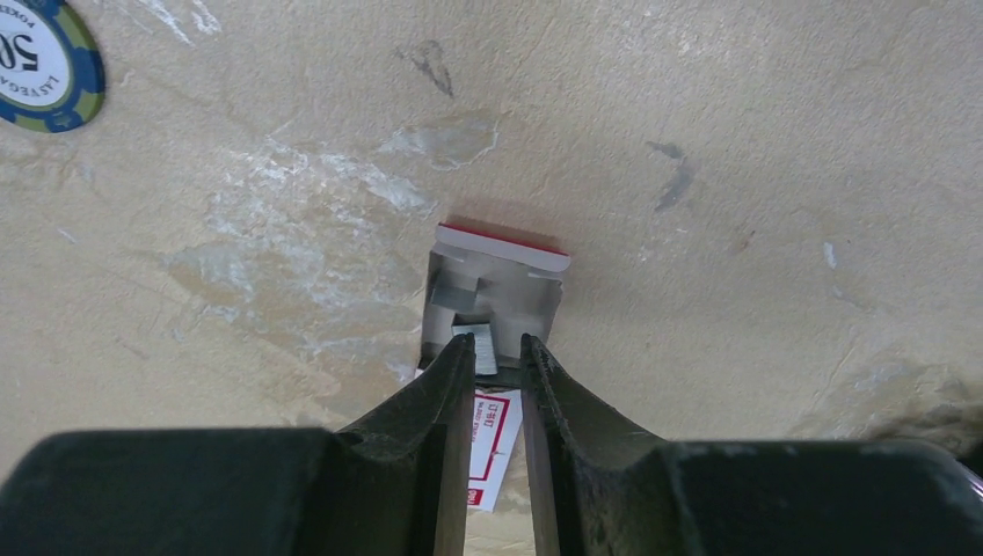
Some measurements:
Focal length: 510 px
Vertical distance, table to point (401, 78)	0 inches
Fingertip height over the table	1 inch
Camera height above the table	5 inches
